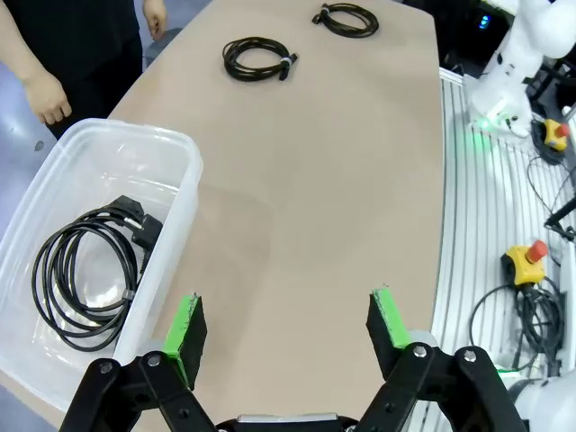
**Question:** Distance from camera to the yellow button box at pixel x=526, y=265 minus distance to the coil at pixel x=85, y=280: what is it?
**Answer:** 15.7 centimeters

**Question:** I'd like the distance from the camera to point x=409, y=295.
**Answer:** 41.3 centimeters

**Question:** Distance to point x=342, y=193 exceeds distance to point x=260, y=292 by how much?
**Answer:** 7.0 centimeters

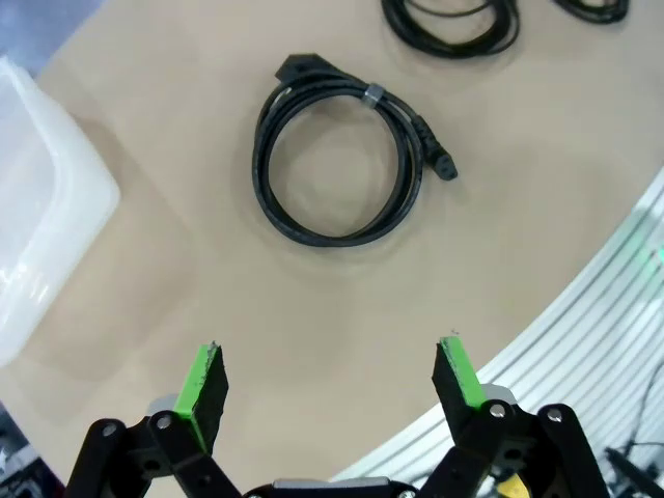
**Question:** I'd like the distance from the camera to point x=272, y=356.
**Answer:** 33.9 centimeters

